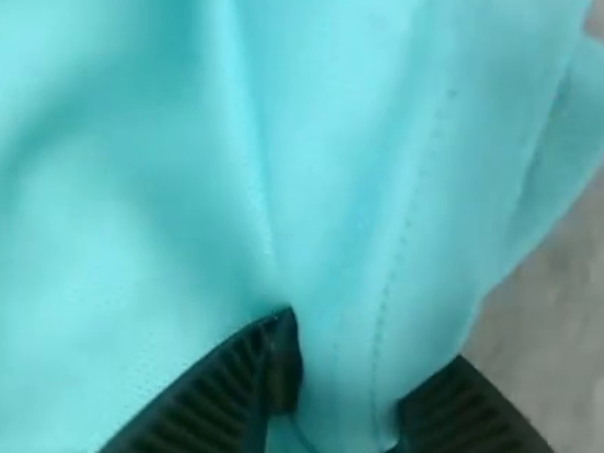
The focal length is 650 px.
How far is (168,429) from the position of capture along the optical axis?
0.317 feet

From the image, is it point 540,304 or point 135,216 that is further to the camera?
point 540,304

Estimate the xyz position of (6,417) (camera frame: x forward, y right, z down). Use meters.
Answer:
(0.144, -0.061, 0.040)

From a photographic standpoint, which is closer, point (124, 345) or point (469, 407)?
point (469, 407)

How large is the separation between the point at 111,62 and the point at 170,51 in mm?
11

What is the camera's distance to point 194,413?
0.10 meters

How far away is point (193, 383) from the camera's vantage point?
0.348 ft

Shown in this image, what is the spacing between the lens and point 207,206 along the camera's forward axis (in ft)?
0.45

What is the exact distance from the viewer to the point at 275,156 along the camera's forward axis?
5.16 inches

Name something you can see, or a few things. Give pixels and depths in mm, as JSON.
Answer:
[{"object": "teal shirt", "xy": [120, 128], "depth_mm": 136}]

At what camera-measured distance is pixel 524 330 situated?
0.535ft

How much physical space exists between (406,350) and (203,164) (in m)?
0.06

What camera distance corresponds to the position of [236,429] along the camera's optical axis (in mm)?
98

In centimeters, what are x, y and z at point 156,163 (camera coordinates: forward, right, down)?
(13.7, -3.0, -1.3)

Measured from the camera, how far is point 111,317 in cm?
14.2

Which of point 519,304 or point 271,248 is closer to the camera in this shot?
point 271,248

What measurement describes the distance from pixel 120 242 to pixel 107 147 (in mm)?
20

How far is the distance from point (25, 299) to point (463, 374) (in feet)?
0.30
